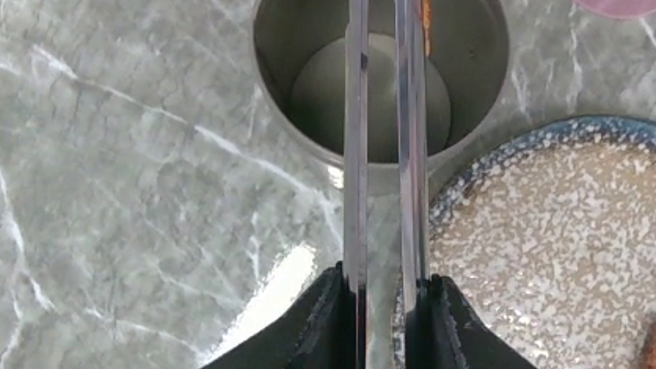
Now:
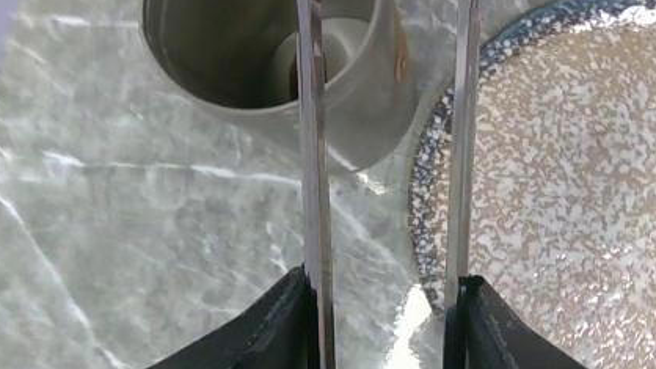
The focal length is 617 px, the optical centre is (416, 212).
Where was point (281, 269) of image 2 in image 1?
[254, 263]
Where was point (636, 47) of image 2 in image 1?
[654, 184]
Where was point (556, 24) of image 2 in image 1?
[597, 135]
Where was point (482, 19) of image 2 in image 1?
[530, 99]
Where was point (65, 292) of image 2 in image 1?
[6, 204]
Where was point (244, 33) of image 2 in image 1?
[313, 29]
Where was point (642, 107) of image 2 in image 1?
[639, 239]
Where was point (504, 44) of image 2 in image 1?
[546, 135]
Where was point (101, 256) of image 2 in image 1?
[62, 181]
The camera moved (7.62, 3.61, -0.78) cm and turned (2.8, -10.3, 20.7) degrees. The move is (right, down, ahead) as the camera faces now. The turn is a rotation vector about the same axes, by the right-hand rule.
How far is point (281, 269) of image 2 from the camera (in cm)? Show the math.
Same point in image 1: (254, 263)
Lens distortion: small
With the camera's turn undone = (254, 263) rotated by (-2.8, 10.3, -20.7) degrees = (398, 325)
Parallax in x = 398 - 281 = 117 px
Pixels from centre = 398 - 416 = -18 px
Depth = (focal length · move right - pixels from centre · move ahead) / parallax = (617 · 7.62 - (-18) · (-0.78)) / 117 = (4701.54 - 14.04) / 117 = 4687.5 / 117 = 40.1 cm
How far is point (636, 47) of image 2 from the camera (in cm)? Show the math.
Same point in image 1: (654, 184)
Lens distortion: small
With the camera's turn undone = (654, 184) rotated by (-2.8, 10.3, -20.7) degrees = (766, 102)
Parallax in x = 766 - 636 = 130 px
Pixels from centre = 766 - 416 = 350 px
Depth = (focal length · move right - pixels from centre · move ahead) / parallax = (617 · 7.62 - 350 · (-0.78)) / 130 = (4701.54 - (-273)) / 130 = 4974.54 / 130 = 38.3 cm
